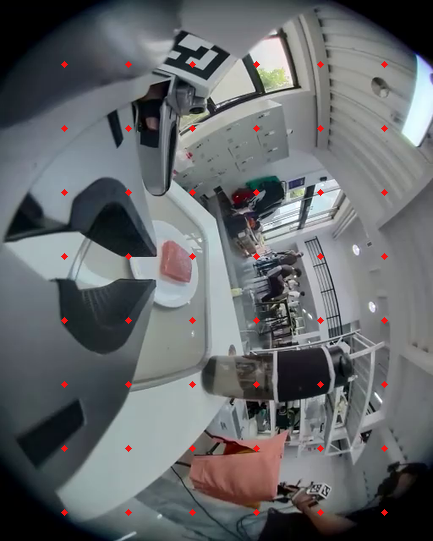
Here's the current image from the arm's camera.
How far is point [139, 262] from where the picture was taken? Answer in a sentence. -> Point [139, 262] sits about 16.7cm away.
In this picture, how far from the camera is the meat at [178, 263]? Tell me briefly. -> 20.9cm, roughly.
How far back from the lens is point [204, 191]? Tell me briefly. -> Roughly 208.6cm.
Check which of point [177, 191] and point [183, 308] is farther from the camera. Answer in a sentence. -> The farther one is point [177, 191].
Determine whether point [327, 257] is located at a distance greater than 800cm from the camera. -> no
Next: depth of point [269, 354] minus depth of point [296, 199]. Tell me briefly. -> About -313.5cm.
